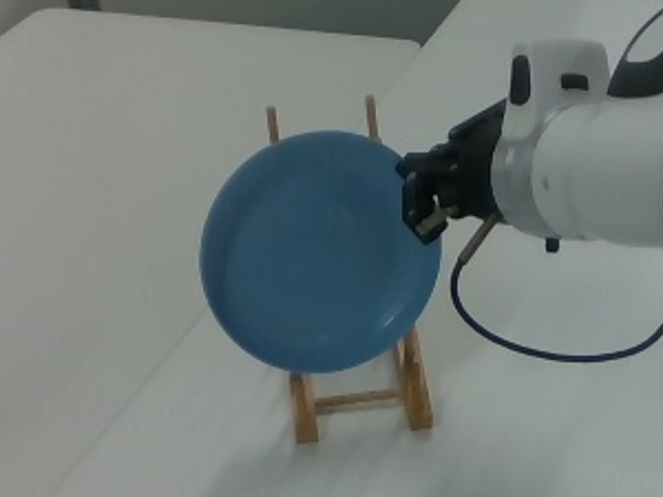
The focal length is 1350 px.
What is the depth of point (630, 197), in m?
0.765
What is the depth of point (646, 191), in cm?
75.4
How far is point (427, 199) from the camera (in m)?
1.010
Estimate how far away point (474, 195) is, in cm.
91.9
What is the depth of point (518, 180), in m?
0.854
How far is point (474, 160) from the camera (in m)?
0.910
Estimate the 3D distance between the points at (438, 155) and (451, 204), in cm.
7.1
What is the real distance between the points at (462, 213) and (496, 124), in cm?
7.0
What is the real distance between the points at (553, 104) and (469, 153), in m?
0.083
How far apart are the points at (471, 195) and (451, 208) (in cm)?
3.9
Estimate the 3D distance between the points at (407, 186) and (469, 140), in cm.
9.3
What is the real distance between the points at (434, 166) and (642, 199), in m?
0.257
